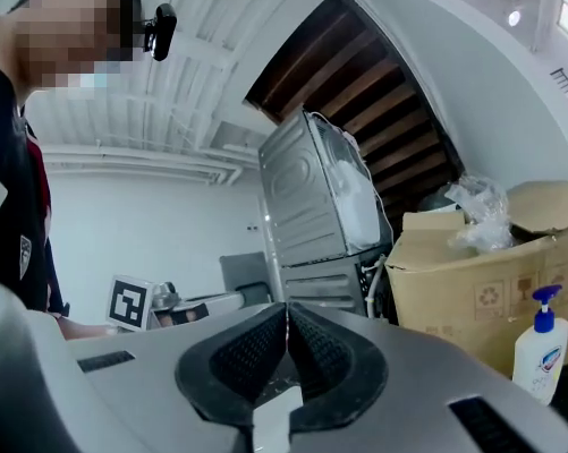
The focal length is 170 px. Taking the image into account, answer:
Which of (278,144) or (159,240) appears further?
(159,240)

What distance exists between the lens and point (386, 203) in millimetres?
2072

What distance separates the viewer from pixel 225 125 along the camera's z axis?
6.101 ft

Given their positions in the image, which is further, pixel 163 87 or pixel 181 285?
pixel 181 285

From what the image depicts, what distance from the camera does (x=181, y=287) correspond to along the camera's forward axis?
1899 millimetres

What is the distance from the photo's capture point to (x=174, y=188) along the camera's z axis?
2169 mm

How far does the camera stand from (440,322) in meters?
0.218

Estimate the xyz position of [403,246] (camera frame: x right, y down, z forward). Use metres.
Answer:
(0.363, 0.066, 0.458)

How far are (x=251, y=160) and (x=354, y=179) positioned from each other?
1.750 meters

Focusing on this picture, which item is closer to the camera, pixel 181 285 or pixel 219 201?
pixel 181 285

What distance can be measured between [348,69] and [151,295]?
1804 millimetres

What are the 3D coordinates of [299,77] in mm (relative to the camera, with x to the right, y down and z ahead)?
(128, -1360, 1243)

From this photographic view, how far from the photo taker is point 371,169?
1.811m

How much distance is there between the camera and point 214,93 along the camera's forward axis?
1226 millimetres

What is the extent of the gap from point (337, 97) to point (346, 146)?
0.803 m

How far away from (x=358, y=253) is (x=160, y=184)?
255.4cm

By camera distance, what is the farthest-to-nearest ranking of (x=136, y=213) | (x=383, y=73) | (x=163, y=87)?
(x=136, y=213) > (x=163, y=87) > (x=383, y=73)

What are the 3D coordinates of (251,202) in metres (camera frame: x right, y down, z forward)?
(-0.561, -0.410, 2.870)

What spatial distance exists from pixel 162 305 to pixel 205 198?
2476 millimetres

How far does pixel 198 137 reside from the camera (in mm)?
1655

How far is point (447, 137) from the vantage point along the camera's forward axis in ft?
3.992

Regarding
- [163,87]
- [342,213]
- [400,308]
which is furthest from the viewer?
[163,87]

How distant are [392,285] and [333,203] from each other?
46.5cm
